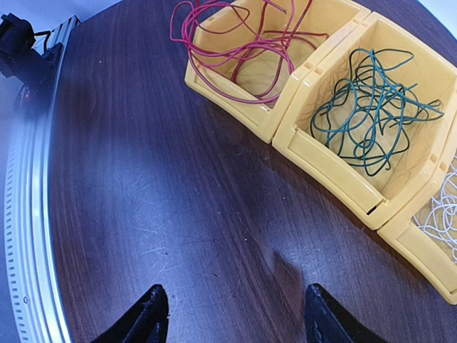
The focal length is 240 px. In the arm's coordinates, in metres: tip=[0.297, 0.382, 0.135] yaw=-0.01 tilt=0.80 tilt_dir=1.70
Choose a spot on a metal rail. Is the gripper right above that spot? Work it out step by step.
Metal rail: at (32, 215)
Where the gripper would land: (254, 279)
Offset right in the image ~ -0.312 m
Offset up in the image ~ 0.056 m
Image right, in the arm's axes = (cos(yaw), sin(yaw)) = (cos(-0.01), sin(-0.01)) = (1.000, -0.010)
Image up, in the arm's axes = (-sin(yaw), cos(yaw)) = (0.010, 1.000)
Move = offset right * image right + offset up * image up = -0.312 * (1.000, -0.010) + 0.056 * (0.010, 1.000) = (-0.311, 0.059) m
Goal = tip + move = (0.297, 0.382) + (-0.311, 0.059) = (-0.014, 0.441) m
Distance to move = sqrt((-0.311)**2 + 0.059**2) = 0.317 m
Lined up (within 0.02 m)? 0.317 >= 0.02, so no
